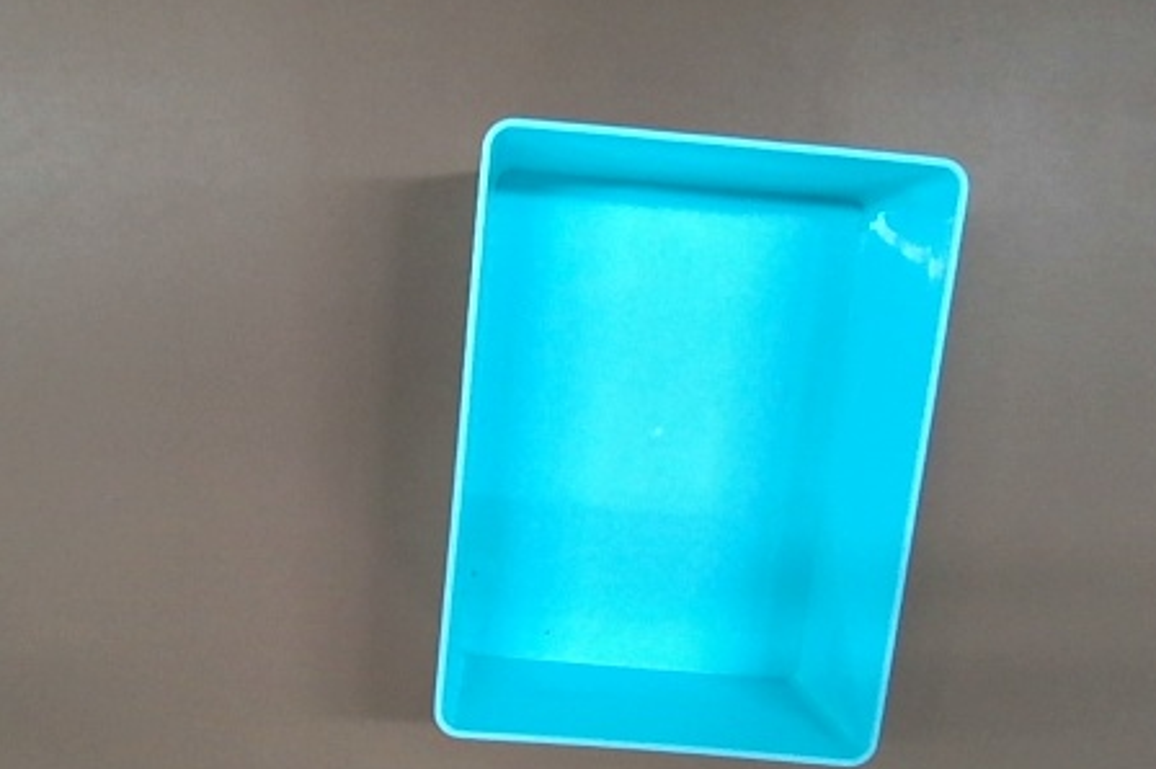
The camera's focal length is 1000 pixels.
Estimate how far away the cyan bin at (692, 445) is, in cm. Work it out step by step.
Actual span ≈ 26.0 cm
Edge pixels: (461, 425), (924, 468)
Span in pixels = √((924 − 461)² + (468 − 425)²) = 465 px
Depth = focal length × actual span / span in pixels = 1000 × 26.0 / 465 = 55.9 cm
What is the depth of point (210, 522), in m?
0.621
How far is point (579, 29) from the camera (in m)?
0.572
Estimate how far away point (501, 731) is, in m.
0.548
